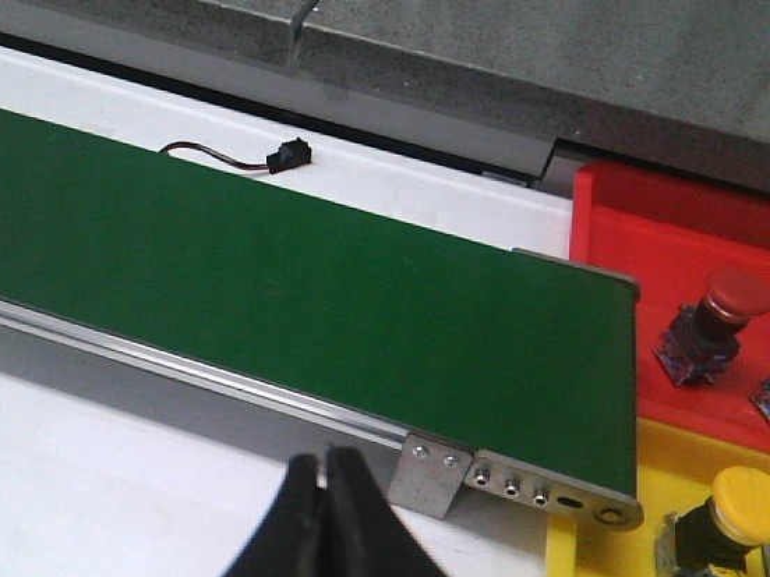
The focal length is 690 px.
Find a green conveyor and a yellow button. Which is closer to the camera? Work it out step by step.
Green conveyor: at (458, 340), depth ≈ 37.6 cm
Yellow button: at (740, 487), depth ≈ 32.3 cm
Depths: 32.3 < 37.6
Closer: yellow button
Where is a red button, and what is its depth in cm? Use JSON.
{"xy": [737, 291], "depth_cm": 40.9}
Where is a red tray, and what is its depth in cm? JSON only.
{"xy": [666, 230], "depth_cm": 56.4}
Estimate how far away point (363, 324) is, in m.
0.376
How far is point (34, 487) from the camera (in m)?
0.370
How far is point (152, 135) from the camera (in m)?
0.581
